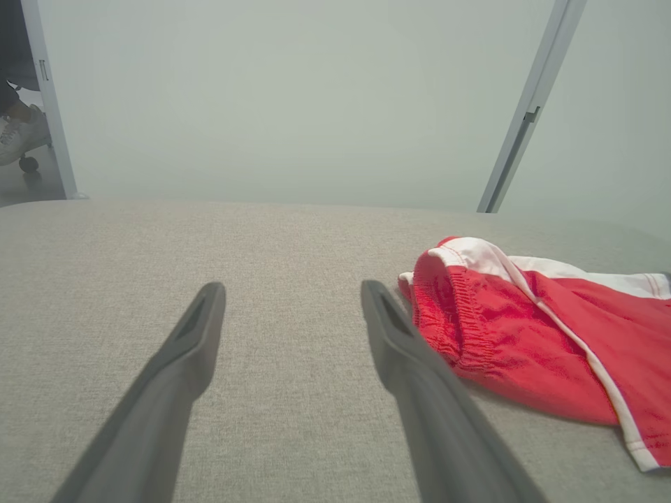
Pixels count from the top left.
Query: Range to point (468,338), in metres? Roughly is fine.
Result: 0.23 m
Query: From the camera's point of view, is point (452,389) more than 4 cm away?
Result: yes
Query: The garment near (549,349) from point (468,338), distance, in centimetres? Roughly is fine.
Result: 7 cm
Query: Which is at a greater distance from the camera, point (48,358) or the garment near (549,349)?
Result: the garment near (549,349)
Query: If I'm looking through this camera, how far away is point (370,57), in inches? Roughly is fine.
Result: 27 in
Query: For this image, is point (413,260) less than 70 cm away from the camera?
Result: yes
